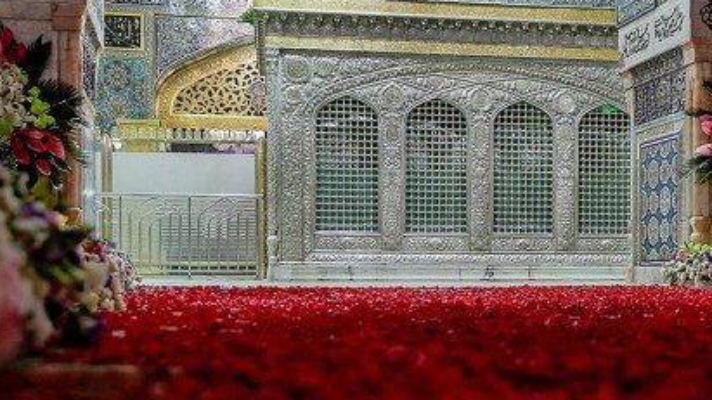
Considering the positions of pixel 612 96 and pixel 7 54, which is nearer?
pixel 7 54

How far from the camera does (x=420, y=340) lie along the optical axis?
9.27 ft

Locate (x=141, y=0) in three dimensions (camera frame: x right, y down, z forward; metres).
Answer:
(-2.57, -2.40, 14.88)

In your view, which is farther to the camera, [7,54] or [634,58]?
[634,58]

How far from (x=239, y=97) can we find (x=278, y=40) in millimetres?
4860

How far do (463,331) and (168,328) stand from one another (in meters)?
0.77

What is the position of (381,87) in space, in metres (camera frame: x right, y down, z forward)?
(0.23, -0.98, 10.63)

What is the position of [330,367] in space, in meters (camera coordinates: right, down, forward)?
(-0.04, 0.30, 2.21)

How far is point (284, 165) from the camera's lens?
1044cm

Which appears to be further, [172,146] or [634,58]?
[172,146]

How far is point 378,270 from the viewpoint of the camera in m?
10.4

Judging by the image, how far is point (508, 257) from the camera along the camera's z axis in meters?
10.6

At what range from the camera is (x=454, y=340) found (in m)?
2.81

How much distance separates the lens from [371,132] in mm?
10627

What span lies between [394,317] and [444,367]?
63.7 inches

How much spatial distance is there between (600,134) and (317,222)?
8.77ft

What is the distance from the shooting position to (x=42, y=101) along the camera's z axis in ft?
21.5

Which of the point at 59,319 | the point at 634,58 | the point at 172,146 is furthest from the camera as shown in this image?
the point at 172,146

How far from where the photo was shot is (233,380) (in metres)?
2.03

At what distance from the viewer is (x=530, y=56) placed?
10730 mm

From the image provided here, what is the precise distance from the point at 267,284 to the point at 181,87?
6470 millimetres

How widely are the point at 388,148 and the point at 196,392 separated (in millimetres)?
8790

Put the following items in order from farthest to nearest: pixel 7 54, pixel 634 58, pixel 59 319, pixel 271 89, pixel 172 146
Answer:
pixel 172 146 > pixel 271 89 > pixel 634 58 > pixel 7 54 > pixel 59 319
